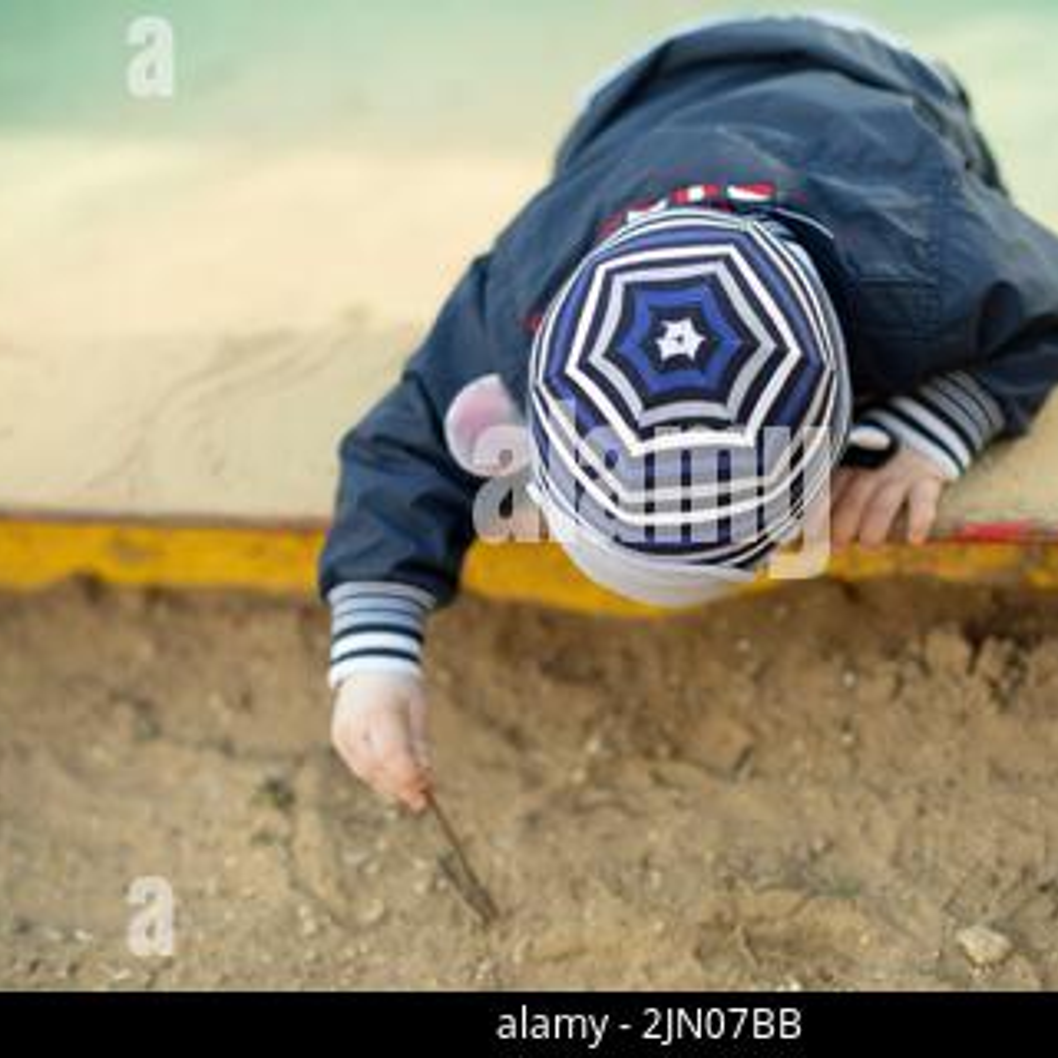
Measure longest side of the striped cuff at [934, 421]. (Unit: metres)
Best guess, 0.076 m.
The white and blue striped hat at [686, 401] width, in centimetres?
I'd say 14.5 cm.
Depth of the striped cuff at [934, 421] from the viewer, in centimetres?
Roughly 150.3 cm from the viewpoint.
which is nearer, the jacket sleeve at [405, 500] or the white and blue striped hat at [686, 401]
The white and blue striped hat.
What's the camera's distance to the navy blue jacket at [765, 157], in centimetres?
Its depth is about 145.0 cm.
